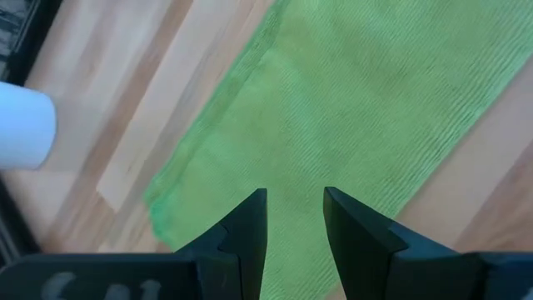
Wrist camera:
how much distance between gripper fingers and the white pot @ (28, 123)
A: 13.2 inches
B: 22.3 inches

A

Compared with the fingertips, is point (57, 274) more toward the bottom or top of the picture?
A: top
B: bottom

B

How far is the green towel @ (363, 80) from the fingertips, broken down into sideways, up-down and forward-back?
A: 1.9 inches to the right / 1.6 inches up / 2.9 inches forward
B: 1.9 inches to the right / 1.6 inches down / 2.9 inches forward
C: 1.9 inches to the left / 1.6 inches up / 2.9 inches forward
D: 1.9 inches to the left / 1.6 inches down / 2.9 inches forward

A

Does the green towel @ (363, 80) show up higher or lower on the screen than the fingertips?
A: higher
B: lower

A

